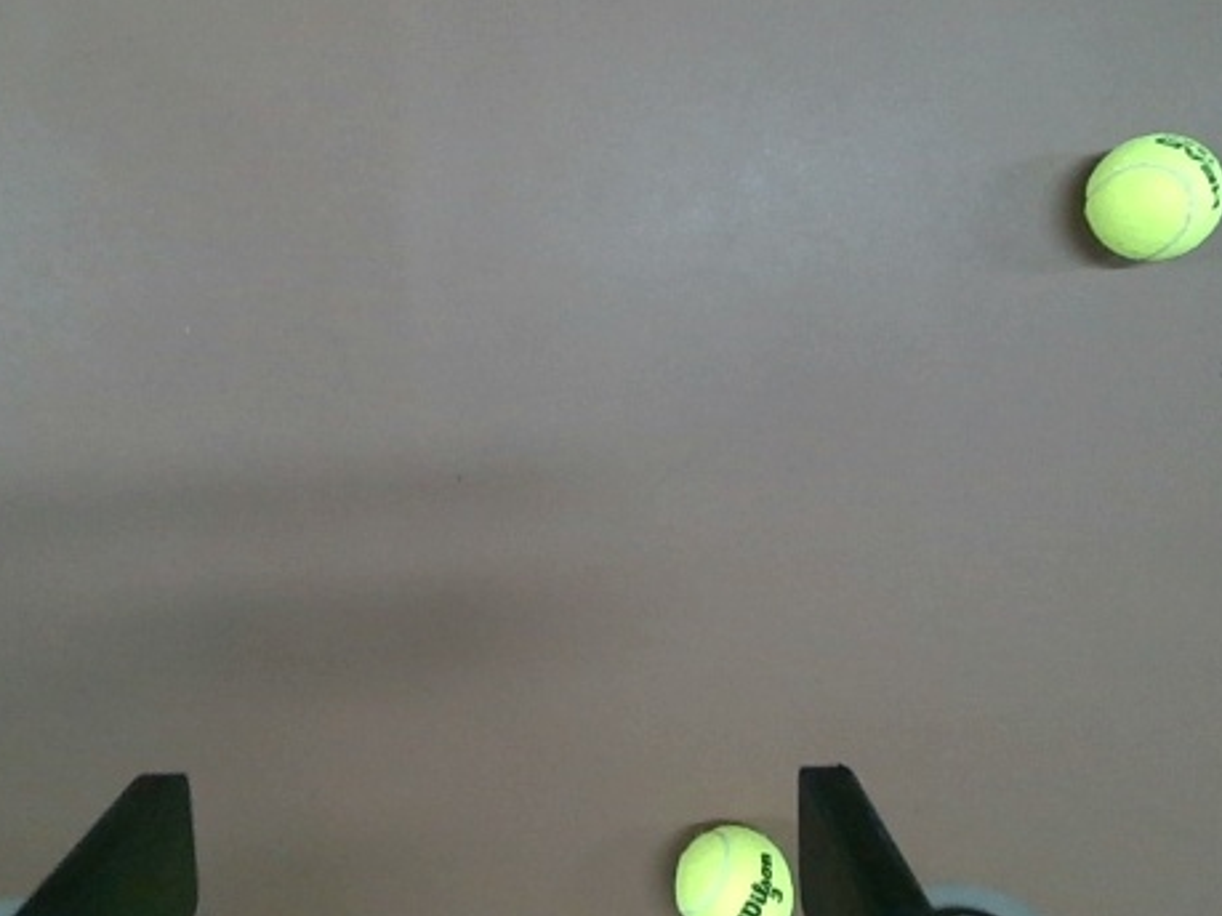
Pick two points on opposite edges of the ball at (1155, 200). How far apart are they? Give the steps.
True size ≈ 6.5 cm
Edges: (1155, 134), (1155, 259)
Apparent size = 259 − 134 = 125 px
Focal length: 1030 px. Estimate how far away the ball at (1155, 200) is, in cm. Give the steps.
Distance = focal length × true size ÷ apparent size = 1030 × 6.5 ÷ 125 = 53.6 cm
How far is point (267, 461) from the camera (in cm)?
60.9
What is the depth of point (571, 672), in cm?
61.7
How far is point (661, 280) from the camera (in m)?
0.592
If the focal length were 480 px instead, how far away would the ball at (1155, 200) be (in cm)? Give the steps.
Distance = focal length × true size ÷ apparent size = 480 × 6.5 ÷ 125 = 25.0 cm
